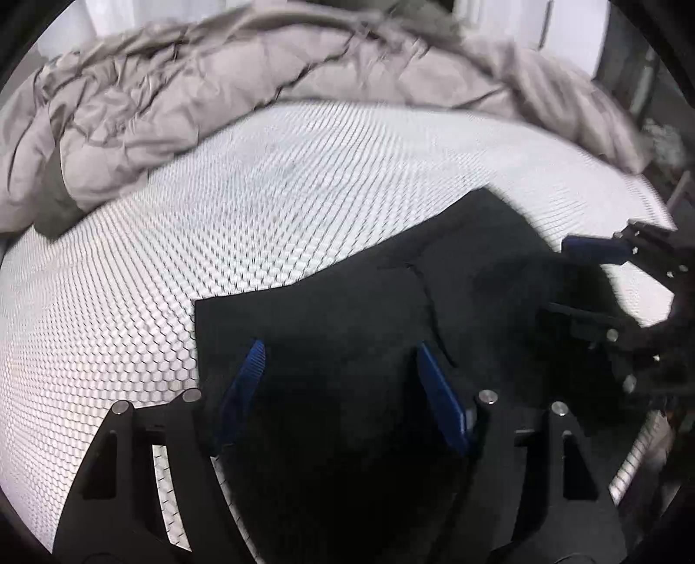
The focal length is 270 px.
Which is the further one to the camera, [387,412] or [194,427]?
[387,412]

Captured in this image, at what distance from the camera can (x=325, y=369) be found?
0.489 ft

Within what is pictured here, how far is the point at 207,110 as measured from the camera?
14.80 inches

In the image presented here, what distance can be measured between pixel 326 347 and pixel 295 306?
40mm

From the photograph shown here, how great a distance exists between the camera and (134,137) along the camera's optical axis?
12.77 inches

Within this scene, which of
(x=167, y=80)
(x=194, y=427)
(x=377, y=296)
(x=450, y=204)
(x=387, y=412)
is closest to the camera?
(x=194, y=427)

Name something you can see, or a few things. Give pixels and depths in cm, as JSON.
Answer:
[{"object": "white patterned mattress", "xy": [281, 195], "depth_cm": 30.1}]

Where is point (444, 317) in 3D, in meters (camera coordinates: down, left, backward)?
(0.029, -0.071, -0.169)

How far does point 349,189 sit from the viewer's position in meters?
0.30

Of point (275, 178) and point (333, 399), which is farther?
point (275, 178)

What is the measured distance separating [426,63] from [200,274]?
0.58m

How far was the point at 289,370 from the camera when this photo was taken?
15.0 cm

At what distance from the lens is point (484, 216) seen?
24.2 cm

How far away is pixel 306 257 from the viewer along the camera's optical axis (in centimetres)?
24.5

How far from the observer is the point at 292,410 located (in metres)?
0.13

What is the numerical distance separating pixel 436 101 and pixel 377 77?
130 millimetres

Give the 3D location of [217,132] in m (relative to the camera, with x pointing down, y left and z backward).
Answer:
(-0.265, 0.225, -0.410)

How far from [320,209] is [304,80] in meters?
0.35
